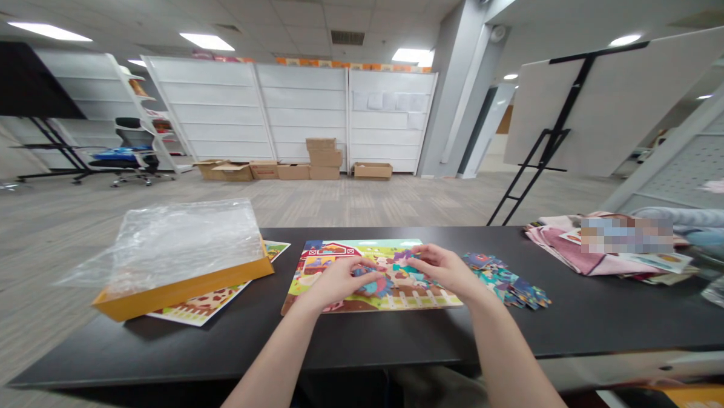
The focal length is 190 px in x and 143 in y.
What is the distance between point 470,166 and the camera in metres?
3.047

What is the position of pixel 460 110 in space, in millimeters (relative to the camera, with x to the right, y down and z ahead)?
(1286, -1605, 2530)

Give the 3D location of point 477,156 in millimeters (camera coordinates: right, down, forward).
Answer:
(1828, -981, 3002)

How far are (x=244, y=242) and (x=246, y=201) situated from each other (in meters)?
0.118

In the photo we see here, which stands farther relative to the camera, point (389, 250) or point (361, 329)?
point (389, 250)

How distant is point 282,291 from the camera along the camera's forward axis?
340 mm

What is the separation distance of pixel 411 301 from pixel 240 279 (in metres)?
0.327

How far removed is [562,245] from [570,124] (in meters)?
0.848

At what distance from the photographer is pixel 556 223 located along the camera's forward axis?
1.804ft

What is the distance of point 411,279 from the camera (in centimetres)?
36.9

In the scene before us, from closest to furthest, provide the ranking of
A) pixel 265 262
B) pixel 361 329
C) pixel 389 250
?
pixel 361 329 < pixel 265 262 < pixel 389 250

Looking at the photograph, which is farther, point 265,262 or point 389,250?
point 389,250

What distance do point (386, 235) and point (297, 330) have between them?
145.0 cm

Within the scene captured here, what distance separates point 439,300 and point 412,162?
3088 mm

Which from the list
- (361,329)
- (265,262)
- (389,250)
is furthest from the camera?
(389,250)

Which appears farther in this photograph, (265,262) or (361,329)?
(265,262)

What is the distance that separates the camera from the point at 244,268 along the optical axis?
356mm

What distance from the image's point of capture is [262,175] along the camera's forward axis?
9.408 feet

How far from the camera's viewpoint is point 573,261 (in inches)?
17.23

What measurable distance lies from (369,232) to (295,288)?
1318mm

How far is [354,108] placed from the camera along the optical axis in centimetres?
255.0

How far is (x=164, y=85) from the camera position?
2.119 metres

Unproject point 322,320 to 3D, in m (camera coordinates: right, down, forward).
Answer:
(-0.065, 0.250, 0.293)
